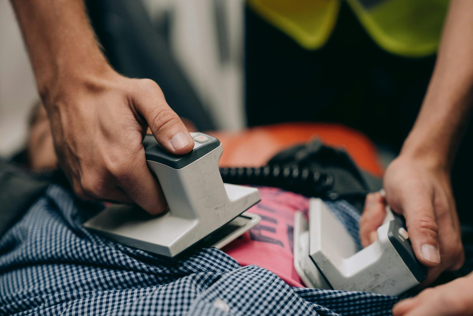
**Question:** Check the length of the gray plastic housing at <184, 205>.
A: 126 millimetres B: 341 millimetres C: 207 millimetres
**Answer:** A

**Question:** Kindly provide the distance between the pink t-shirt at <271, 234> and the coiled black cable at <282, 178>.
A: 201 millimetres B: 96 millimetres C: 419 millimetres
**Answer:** B

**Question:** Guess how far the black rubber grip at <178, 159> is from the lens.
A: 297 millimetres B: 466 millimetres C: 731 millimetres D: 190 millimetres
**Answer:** A

